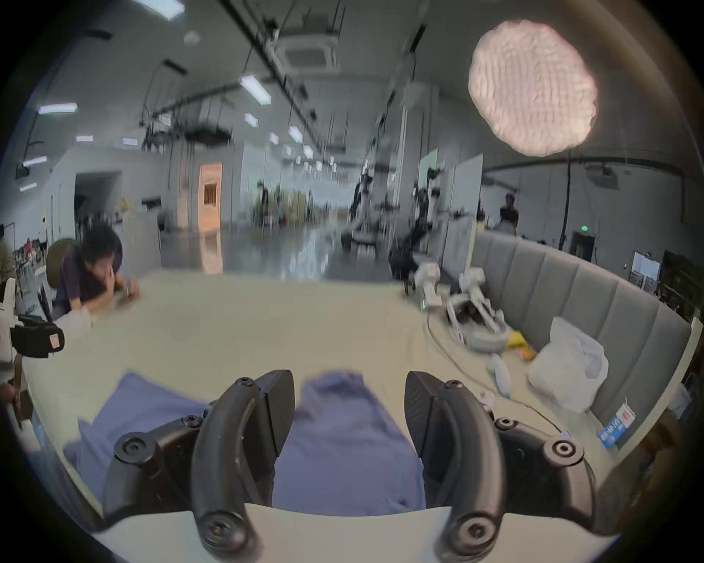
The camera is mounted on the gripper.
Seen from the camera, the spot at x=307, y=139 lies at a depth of 576 cm.
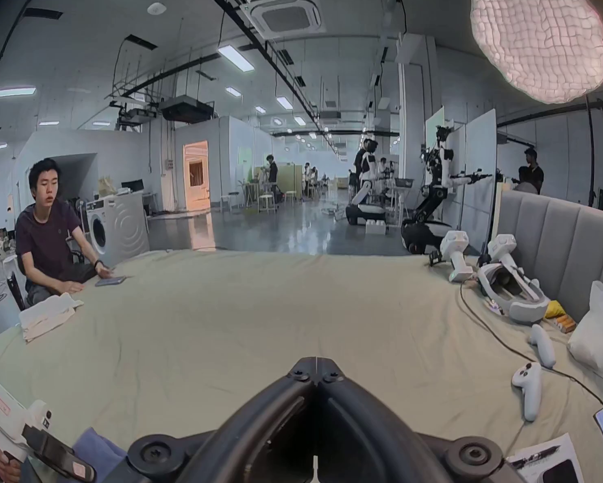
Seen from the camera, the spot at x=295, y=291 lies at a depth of 71 cm.
